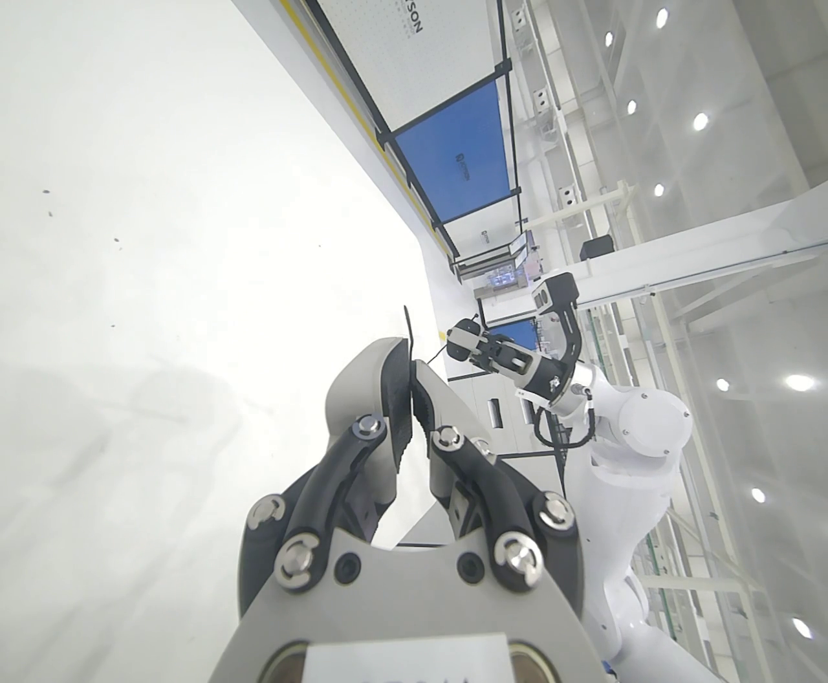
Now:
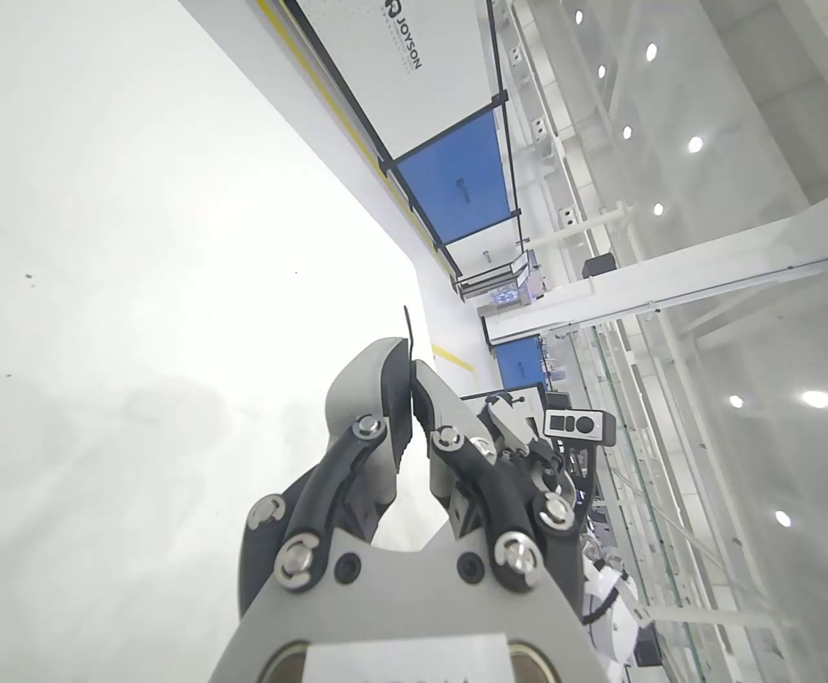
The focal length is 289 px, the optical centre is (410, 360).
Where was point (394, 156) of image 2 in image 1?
[393, 128]
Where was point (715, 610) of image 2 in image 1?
[689, 578]
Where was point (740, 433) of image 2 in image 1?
[725, 414]
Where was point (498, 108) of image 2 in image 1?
[501, 78]
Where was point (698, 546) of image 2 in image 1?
[678, 521]
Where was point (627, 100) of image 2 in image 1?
[633, 74]
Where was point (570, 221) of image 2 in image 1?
[570, 201]
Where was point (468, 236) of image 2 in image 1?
[467, 215]
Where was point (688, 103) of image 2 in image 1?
[694, 79]
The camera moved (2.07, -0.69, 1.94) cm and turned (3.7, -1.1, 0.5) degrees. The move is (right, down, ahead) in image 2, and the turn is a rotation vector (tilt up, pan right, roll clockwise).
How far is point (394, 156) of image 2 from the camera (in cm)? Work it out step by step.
Match in image 1: (393, 128)
Lens distortion: small
Without the rotation = (393, 128) rotated by (-3.7, 1.1, -0.5) degrees = (397, 158)
Parallax in x = 397 - 394 = 3 px, too small to triangulate
Estimated depth: about 230.0 cm
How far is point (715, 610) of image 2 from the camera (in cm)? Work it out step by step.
Match in image 1: (689, 578)
Lens distortion: too large to triangulate
Estimated depth: about 367.1 cm
